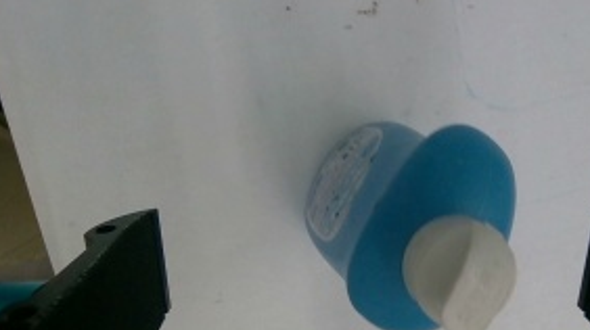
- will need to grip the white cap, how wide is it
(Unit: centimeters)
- 3.3cm
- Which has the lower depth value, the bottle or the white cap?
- the white cap
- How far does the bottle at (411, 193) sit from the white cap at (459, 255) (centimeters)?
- 3.3cm
